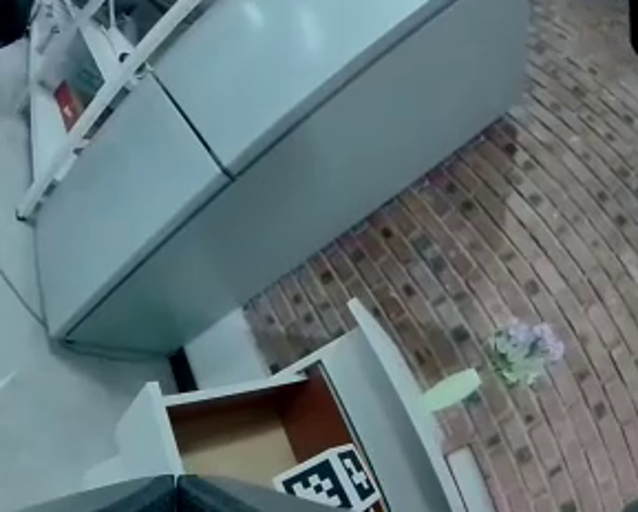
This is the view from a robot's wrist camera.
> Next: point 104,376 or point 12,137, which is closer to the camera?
I'd say point 104,376.
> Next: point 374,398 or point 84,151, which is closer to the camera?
I'd say point 374,398.
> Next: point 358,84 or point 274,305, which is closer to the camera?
I'd say point 358,84.
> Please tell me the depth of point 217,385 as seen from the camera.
Depth: 44.8 inches.
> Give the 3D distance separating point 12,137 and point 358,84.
Estimated: 62.9 inches.
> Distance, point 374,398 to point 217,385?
I get 33.2 inches.
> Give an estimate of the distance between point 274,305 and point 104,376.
Estimated: 25.9 inches.
